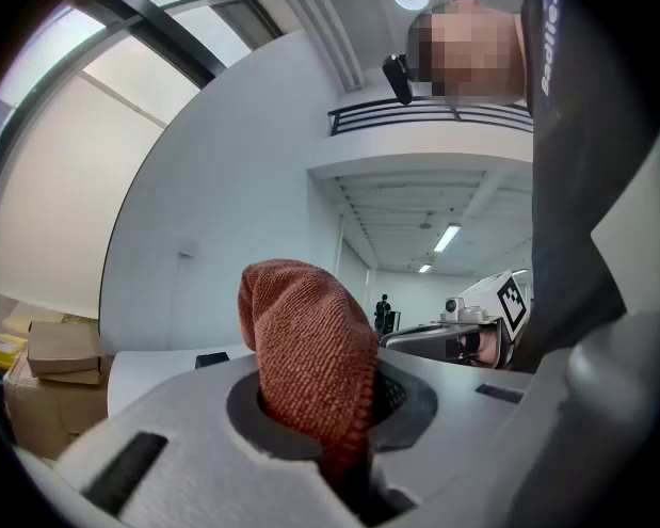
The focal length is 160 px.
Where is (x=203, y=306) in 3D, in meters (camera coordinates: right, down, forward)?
(-0.697, 0.235, 0.731)

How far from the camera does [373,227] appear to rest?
10.144 feet

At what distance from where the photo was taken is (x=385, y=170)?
4.343 ft

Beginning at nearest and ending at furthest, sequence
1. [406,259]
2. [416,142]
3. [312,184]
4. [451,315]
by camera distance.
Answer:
[451,315] → [416,142] → [312,184] → [406,259]

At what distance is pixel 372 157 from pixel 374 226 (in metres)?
1.921

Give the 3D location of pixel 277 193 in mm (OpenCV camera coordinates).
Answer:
(-423, -575, 1211)

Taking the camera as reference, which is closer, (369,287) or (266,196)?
(266,196)

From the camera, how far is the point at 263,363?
6.4 cm

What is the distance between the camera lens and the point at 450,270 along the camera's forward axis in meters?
4.106

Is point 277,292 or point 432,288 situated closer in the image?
point 277,292

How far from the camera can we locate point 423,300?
15.222 ft

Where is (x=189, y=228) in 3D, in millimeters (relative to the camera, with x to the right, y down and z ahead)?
(-708, -179, 645)

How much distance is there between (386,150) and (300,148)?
831 mm

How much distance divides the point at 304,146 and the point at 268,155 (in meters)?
0.584

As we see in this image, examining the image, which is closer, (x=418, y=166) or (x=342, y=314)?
(x=342, y=314)

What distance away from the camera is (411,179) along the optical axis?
1.622 m

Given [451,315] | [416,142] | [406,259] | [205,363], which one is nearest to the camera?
[451,315]

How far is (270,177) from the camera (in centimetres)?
111.4

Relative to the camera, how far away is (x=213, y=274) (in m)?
0.792

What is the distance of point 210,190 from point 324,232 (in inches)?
56.38

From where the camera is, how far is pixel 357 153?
1273 millimetres

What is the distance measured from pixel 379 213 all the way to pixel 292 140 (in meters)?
1.754

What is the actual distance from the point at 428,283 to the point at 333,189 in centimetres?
442.2
